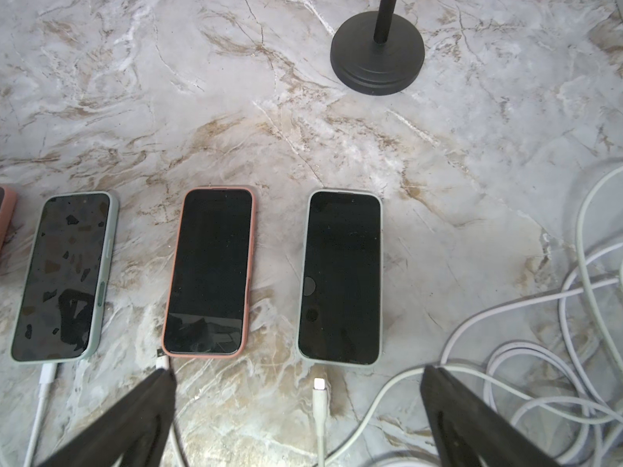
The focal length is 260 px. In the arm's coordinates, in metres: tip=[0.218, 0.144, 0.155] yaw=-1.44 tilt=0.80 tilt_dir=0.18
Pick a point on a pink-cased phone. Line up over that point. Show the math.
Pink-cased phone: at (251, 244)
Spot straight below the gripper: (312, 352)
Offset right in the picture ≈ -0.058 m
Offset up in the picture ≈ 0.088 m
Picture right, in the arm's axes = (cos(yaw), sin(yaw)) = (cos(-1.44), sin(-1.44)) = (0.130, -0.991)
Picture up, in the arm's axes = (-sin(yaw), cos(yaw)) = (0.991, 0.130)
Move = offset right × picture right + offset up × picture up = -0.058 × (0.130, -0.991) + 0.088 × (0.991, 0.130) = (0.080, 0.069) m
Goal = tip + move = (0.218, 0.144) + (0.080, 0.069) = (0.298, 0.213) m
Distance to move = √(0.080² + 0.069²) = 0.106 m
Already lined up (within 0.02 m)? 0.106 ≥ 0.02, so no
